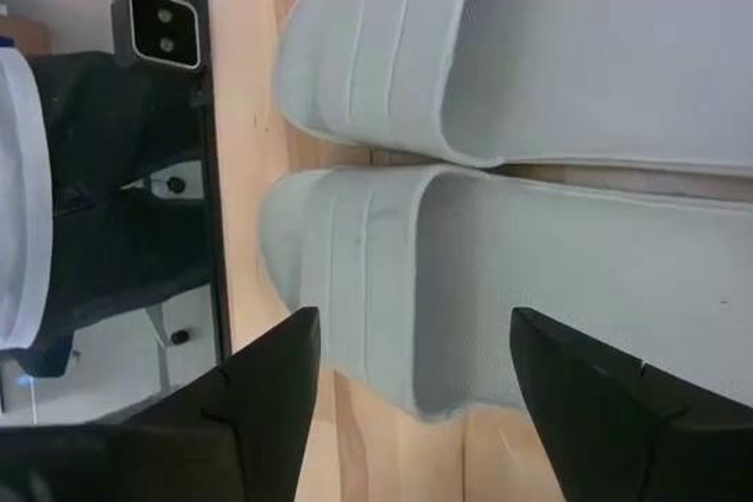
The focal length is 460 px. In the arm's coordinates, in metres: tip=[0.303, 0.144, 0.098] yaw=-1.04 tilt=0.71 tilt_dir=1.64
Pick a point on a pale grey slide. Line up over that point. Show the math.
Pale grey slide: at (667, 84)
Spot straight below the gripper: (548, 282)
Gap right in the picture ≈ 0.038 m
Gap up in the picture ≈ 0.069 m
Picture right, in the arm's axes = (cos(yaw), sin(yaw)) = (cos(-1.04), sin(-1.04)) = (0.506, -0.862)
Picture up, in the arm's axes = (-sin(yaw), cos(yaw)) = (0.862, 0.506)
Move = gap right × picture right + gap up × picture up = 0.038 × (0.506, -0.862) + 0.069 × (0.862, 0.506) = (0.079, 0.002) m
Goal = tip + move = (0.303, 0.144) + (0.079, 0.002) = (0.382, 0.146) m
Length of the move = √(0.079² + 0.002²) = 0.079 m
Lined up already (within 0.02 m)? 0.079 ≥ 0.02, so no
